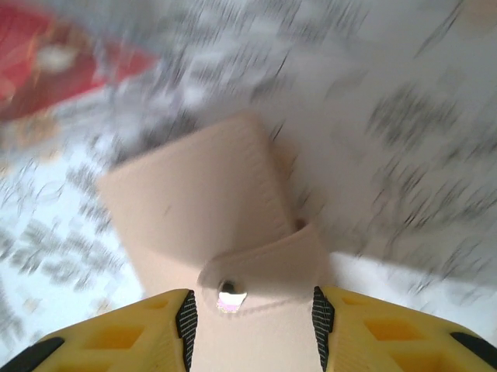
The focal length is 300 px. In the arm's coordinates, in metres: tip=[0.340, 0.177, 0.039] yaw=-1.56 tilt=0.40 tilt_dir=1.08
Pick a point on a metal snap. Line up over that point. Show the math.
Metal snap: pixel (227, 294)
Spot straight below the gripper: (271, 272)
Error right in the image ≈ -0.017 m
Error up in the image ≈ -0.012 m
Image right, in the arm's axes = (cos(yaw), sin(yaw)) = (cos(-1.56), sin(-1.56)) = (0.011, -1.000)
Image up, in the arm's axes = (-sin(yaw), cos(yaw)) = (1.000, 0.011)
Move = error right × image right + error up × image up = -0.017 × (0.011, -1.000) + (-0.012) × (1.000, 0.011) = (-0.012, 0.017) m
Target = tip + move = (0.340, 0.177) + (-0.012, 0.017) = (0.328, 0.194) m
Length of the move = √((-0.012)² + 0.017²) = 0.021 m
Lined up to begin with (within 0.02 m)? 0.021 ≥ 0.02, so no
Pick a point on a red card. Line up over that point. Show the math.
Red card: pixel (46, 70)
Spot straight below the gripper: (271, 272)
Error right in the image ≈ -0.102 m
Error up in the image ≈ 0.076 m
Image right, in the arm's axes = (cos(yaw), sin(yaw)) = (cos(-1.56), sin(-1.56)) = (0.011, -1.000)
Image up, in the arm's axes = (-sin(yaw), cos(yaw)) = (1.000, 0.011)
Move = error right × image right + error up × image up = -0.102 × (0.011, -1.000) + 0.076 × (1.000, 0.011) = (0.075, 0.103) m
Target = tip + move = (0.340, 0.177) + (0.075, 0.103) = (0.415, 0.280) m
Length of the move = √(0.075² + 0.103²) = 0.127 m
Lined up to begin with (within 0.02 m)? 0.127 ≥ 0.02, so no
